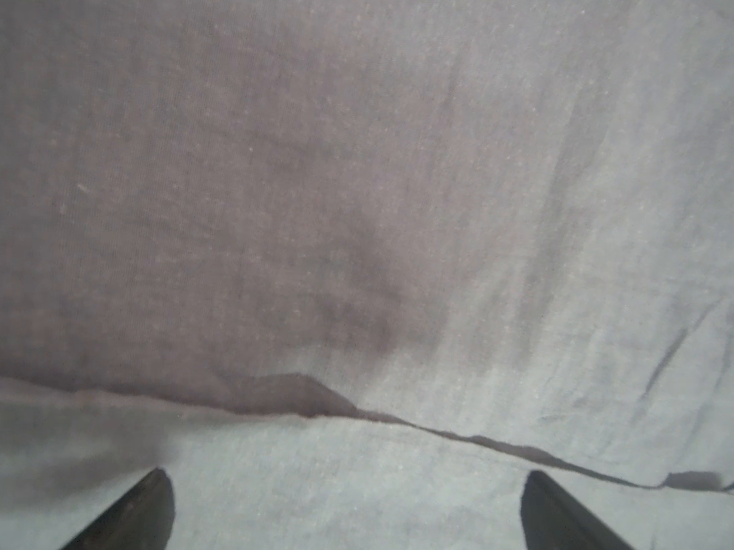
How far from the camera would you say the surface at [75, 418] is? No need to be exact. 11 centimeters.
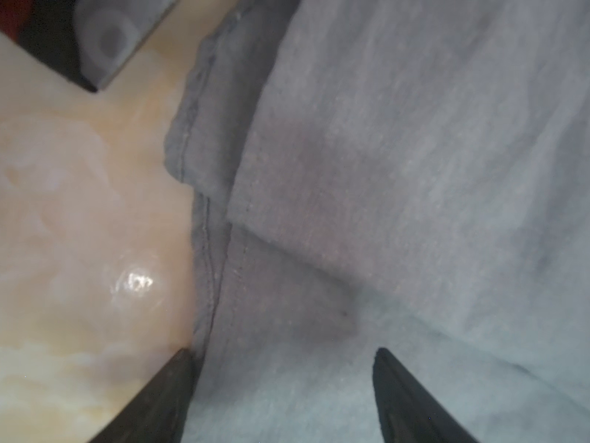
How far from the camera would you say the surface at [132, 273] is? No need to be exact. 8 centimeters.
